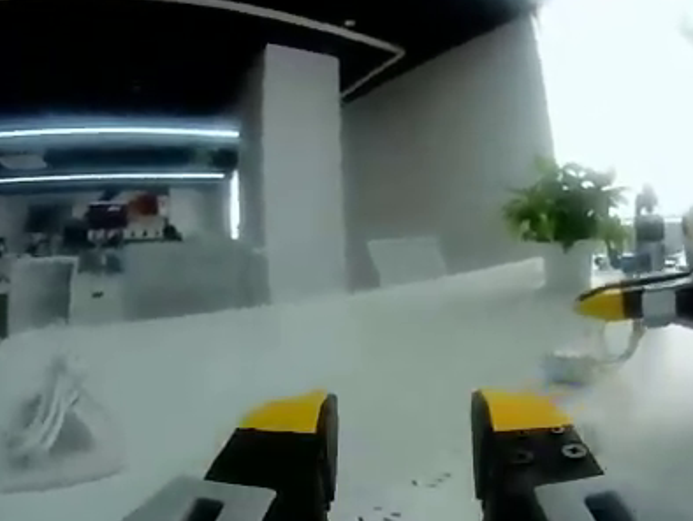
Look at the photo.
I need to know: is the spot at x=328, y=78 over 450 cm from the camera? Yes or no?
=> no
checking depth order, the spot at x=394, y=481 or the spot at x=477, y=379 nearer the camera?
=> the spot at x=394, y=481
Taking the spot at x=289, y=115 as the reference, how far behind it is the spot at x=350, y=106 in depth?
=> 64 cm
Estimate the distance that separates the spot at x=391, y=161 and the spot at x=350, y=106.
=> 83 cm
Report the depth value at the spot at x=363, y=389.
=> 40 cm
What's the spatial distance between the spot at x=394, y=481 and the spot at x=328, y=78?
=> 327 cm
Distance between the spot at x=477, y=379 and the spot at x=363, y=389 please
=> 13 cm
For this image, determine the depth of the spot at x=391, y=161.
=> 313 cm
